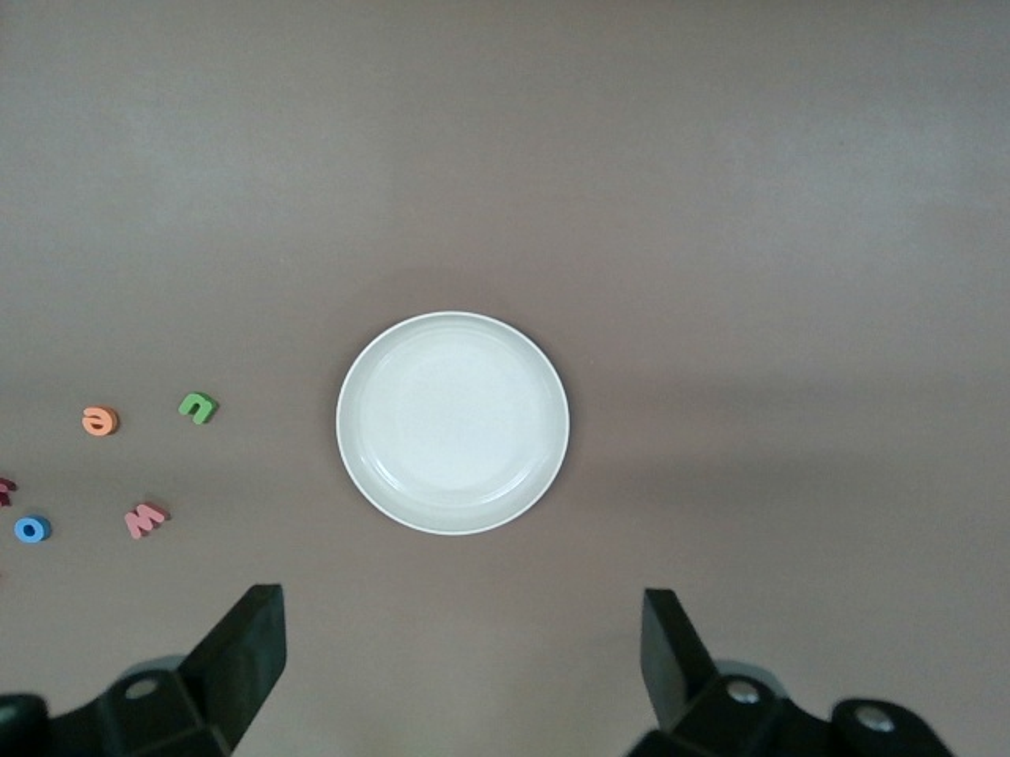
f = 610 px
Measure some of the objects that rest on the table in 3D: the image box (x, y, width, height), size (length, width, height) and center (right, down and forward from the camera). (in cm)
white plate: [336, 312, 234, 223], [19.4, 19.2, 1.9], [-4.5, 4.1, 53.6] cm

